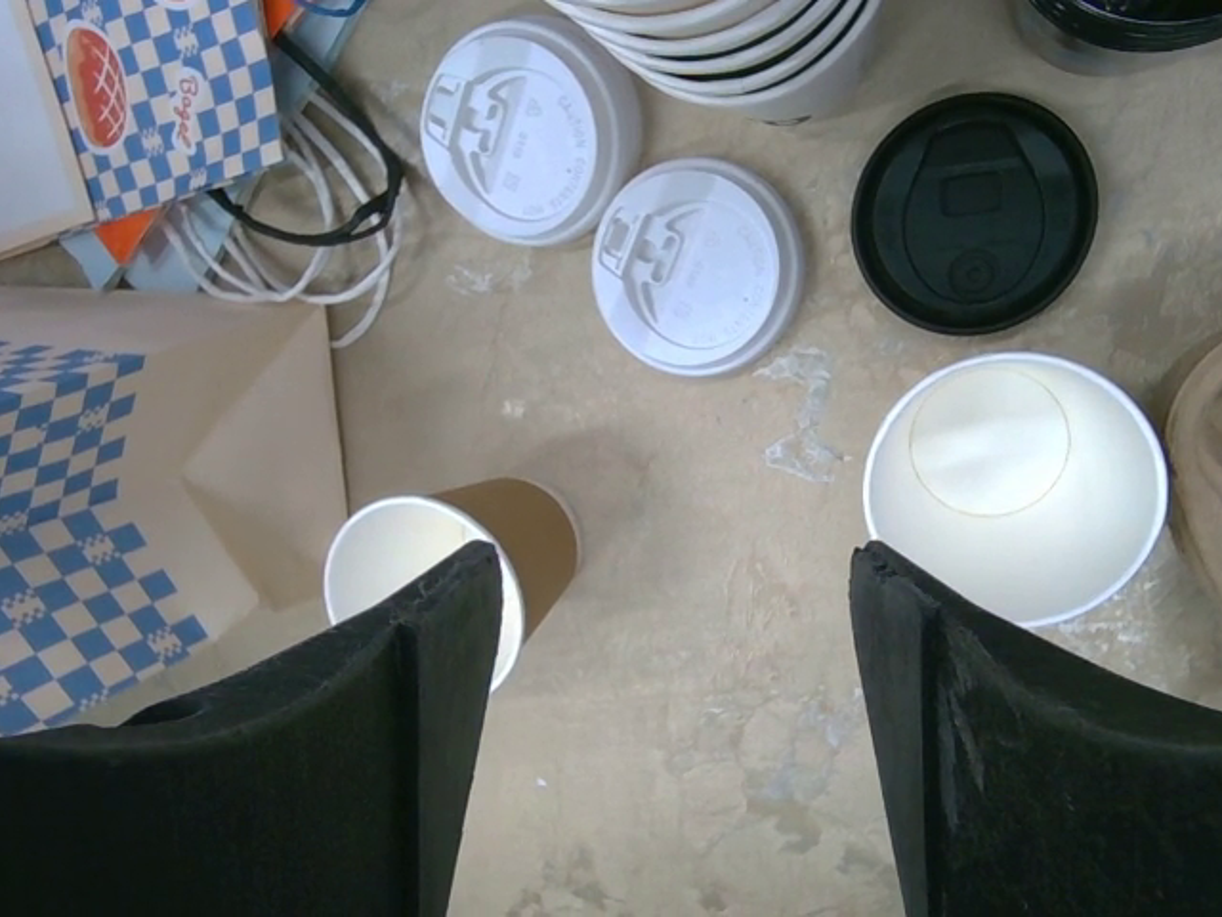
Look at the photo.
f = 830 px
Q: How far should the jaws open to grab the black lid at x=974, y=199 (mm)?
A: 87 millimeters
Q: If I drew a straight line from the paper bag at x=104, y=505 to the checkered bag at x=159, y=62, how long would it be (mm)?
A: 203 millimeters
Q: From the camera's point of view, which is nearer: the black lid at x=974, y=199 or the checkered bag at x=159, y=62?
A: the black lid
